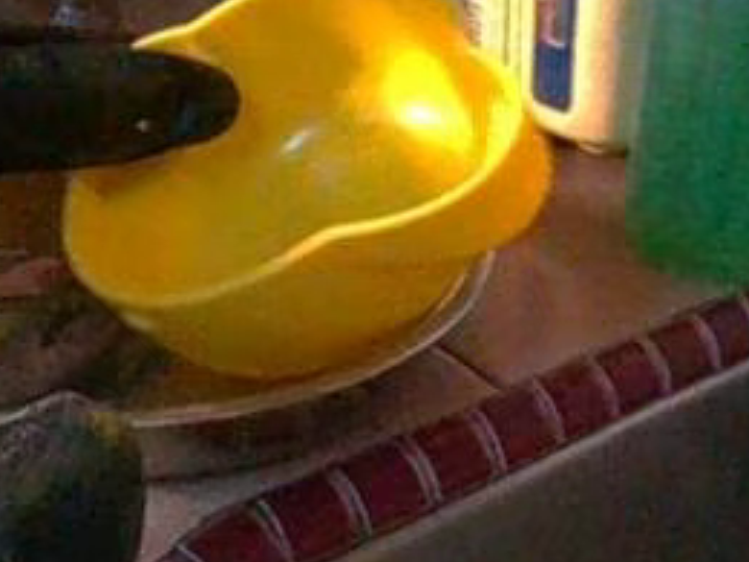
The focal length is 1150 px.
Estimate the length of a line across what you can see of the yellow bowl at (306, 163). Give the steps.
Real size: about 10.4 cm
Endpoints: (89, 289), (491, 57)
Size in the image = sqrt((491 - 89)^2 + (289 - 57)^2) = 464 px
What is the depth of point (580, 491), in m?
0.299
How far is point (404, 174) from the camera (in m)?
0.295
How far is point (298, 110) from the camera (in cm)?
31.0
